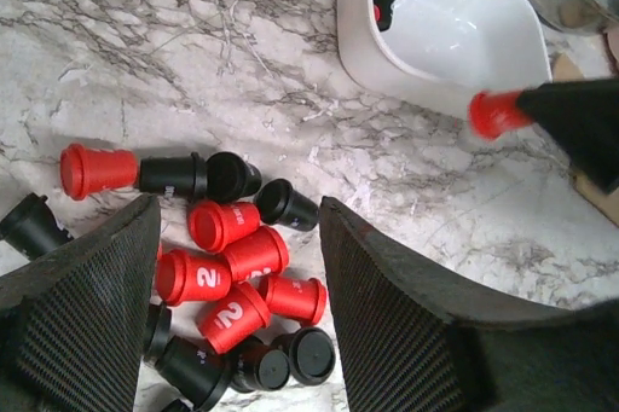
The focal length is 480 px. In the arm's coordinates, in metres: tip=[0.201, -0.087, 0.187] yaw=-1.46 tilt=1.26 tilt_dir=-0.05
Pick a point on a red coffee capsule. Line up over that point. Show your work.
Red coffee capsule: at (239, 314)
Going straight down, the gripper lands at: (109, 262)
Gap right in the image ≈ 0.080 m
Gap up in the image ≈ -0.032 m
Image right, in the arm's axes = (cos(yaw), sin(yaw)) = (cos(-1.46), sin(-1.46)) = (0.111, -0.994)
Image up, in the arm's axes = (-sin(yaw), cos(yaw)) = (0.994, 0.111)
Move = gap right * image right + gap up * image up = 0.080 * (0.111, -0.994) + (-0.032) * (0.994, 0.111) = (-0.023, -0.083) m
Target = tip + move = (0.201, -0.087) + (-0.023, -0.083) = (0.178, -0.170) m
Distance to move = sqrt((-0.023)^2 + (-0.083)^2) = 0.086 m
Lined up to begin with (within 0.02 m)? 0.086 >= 0.02, so no
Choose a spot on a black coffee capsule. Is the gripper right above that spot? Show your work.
Black coffee capsule: at (281, 203)
Going straight down, the gripper lands at: (109, 262)
Gap right in the image ≈ 0.112 m
Gap up in the image ≈ 0.044 m
Image right, in the arm's axes = (cos(yaw), sin(yaw)) = (cos(-1.46), sin(-1.46)) = (0.111, -0.994)
Image up, in the arm's axes = (-sin(yaw), cos(yaw)) = (0.994, 0.111)
Move = gap right * image right + gap up * image up = 0.112 * (0.111, -0.994) + 0.044 * (0.994, 0.111) = (0.056, -0.106) m
Target = tip + move = (0.201, -0.087) + (0.056, -0.106) = (0.257, -0.193) m
Distance to move = sqrt(0.056^2 + (-0.106)^2) = 0.120 m
Lined up (within 0.02 m)? 0.120 >= 0.02, so no
